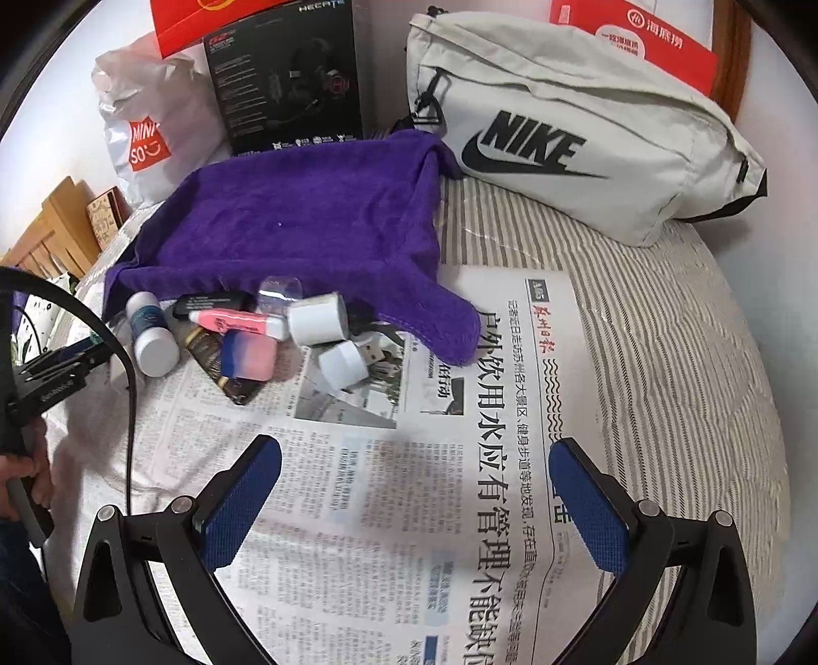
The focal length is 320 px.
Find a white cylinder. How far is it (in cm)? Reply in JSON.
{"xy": [316, 319], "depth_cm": 17.6}
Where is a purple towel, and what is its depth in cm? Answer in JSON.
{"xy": [342, 218], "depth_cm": 25.9}
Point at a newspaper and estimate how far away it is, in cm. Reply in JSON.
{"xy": [413, 534], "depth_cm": 13.2}
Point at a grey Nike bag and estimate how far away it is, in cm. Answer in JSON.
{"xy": [543, 111], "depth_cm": 19.8}
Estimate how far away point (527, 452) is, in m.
0.15
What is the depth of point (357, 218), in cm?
25.7
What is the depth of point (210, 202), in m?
0.30
